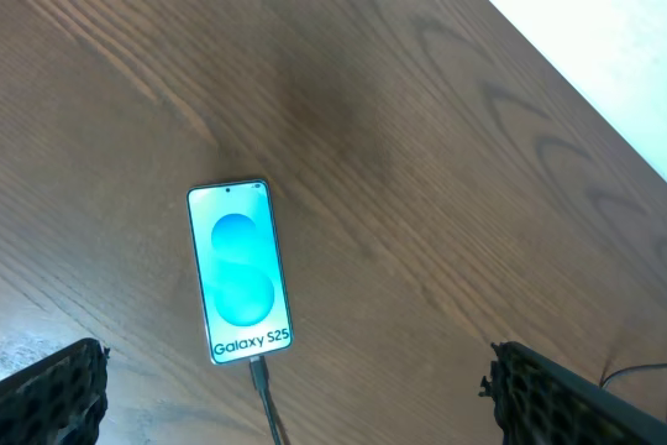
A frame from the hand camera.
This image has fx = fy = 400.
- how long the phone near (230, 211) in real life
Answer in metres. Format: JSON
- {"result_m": 0.14}
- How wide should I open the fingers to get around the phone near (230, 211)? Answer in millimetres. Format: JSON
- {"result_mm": 69}
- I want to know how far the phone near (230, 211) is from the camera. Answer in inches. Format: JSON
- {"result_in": 13}
